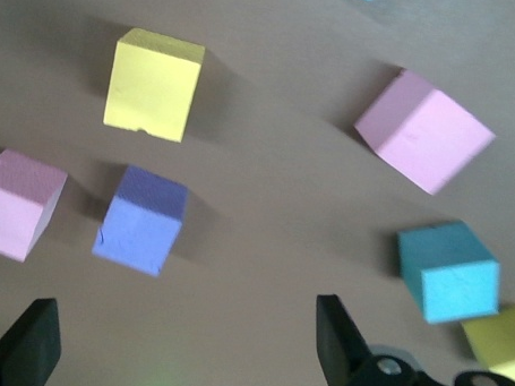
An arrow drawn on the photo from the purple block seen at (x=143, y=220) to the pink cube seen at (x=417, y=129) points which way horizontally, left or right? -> Right
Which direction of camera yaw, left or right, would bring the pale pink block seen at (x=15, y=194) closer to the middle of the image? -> Left
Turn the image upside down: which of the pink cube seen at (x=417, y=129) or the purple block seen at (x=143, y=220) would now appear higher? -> The purple block
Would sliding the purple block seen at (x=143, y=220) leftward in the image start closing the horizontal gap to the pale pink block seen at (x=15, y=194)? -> Yes
